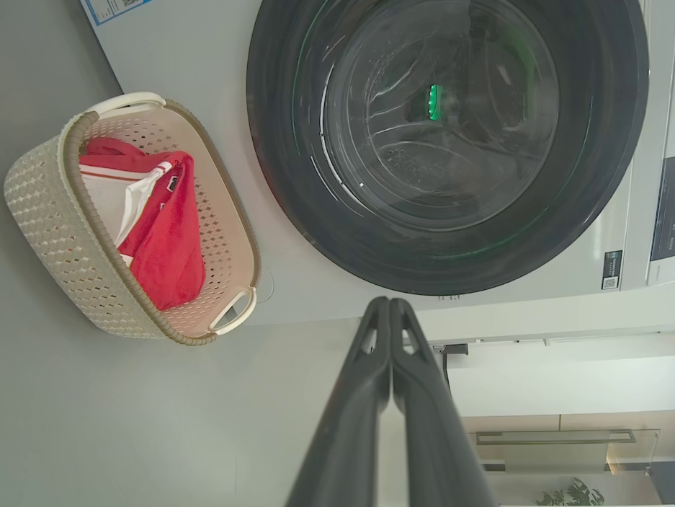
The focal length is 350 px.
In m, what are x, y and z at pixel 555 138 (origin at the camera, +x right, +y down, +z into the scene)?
(0.274, -0.146, 0.412)

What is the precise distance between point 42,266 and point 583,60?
26.16 inches

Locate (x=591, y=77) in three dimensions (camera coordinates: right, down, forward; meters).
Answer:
(0.288, -0.202, 0.364)

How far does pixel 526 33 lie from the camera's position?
1.305 ft

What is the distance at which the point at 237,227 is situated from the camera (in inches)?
21.92

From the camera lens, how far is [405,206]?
0.527 m

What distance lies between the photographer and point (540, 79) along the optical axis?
16.00 inches

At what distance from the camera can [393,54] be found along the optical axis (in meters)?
0.466

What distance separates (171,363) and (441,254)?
1.612 feet

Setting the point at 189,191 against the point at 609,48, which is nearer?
the point at 609,48

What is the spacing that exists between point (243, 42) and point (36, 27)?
0.752ft

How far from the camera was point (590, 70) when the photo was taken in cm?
36.3

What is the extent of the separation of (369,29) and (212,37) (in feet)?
0.663

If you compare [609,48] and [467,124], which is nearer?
[609,48]

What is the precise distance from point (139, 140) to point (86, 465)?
0.420 m

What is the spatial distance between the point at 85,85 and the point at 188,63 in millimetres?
133

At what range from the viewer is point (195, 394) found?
67.9 cm

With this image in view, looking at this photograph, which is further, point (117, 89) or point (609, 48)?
point (117, 89)

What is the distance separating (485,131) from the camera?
464mm

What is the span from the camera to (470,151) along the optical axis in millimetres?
479

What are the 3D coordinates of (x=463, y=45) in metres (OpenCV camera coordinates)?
(0.162, -0.266, 0.437)
